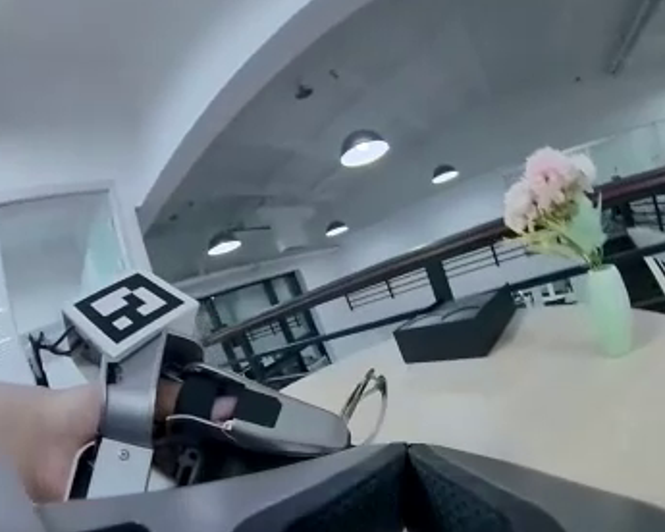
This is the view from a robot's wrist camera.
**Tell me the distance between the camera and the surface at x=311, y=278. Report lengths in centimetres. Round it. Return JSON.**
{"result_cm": 660}

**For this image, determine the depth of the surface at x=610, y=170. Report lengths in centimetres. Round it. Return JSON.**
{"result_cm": 354}

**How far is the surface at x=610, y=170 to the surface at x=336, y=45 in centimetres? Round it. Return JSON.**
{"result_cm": 480}

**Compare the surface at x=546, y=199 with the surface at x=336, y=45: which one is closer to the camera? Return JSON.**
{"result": "surface at x=546, y=199"}

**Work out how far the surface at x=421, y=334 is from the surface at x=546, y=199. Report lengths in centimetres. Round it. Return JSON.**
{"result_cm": 34}

